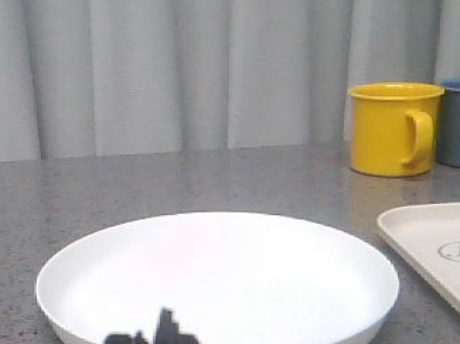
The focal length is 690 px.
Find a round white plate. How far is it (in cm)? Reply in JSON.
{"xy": [220, 288], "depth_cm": 39.0}
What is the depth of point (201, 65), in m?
0.691
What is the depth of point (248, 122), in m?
0.703
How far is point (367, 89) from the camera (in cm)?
62.0
